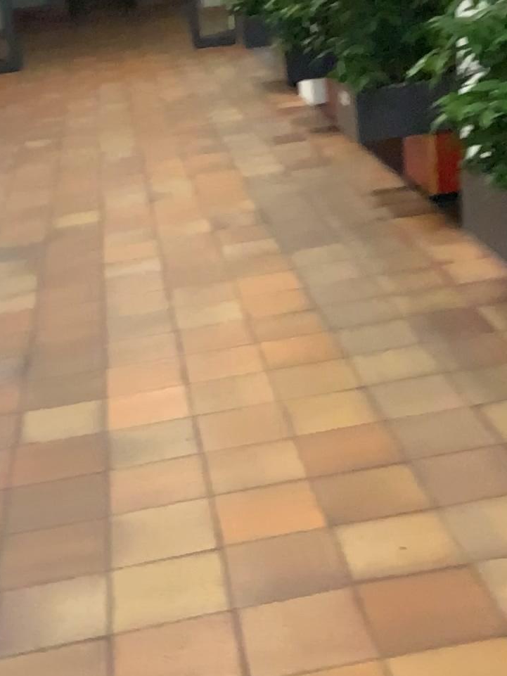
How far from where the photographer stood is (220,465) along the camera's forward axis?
2860 mm

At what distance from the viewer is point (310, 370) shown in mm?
3364

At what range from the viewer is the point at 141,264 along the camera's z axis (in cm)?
460

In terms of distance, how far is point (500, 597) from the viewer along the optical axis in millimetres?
2191

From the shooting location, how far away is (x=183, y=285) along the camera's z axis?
14.0 ft

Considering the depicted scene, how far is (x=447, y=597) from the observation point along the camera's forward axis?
7.26ft

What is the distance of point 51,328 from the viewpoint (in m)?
4.03

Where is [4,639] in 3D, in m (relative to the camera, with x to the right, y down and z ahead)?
(-0.50, 0.61, 2.30)

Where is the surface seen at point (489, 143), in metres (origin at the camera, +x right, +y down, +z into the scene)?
(0.65, -0.53, 3.05)

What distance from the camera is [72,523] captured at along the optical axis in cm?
269

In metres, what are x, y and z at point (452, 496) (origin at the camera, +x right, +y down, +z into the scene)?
(0.46, 0.37, 2.57)

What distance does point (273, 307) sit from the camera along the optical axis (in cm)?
394
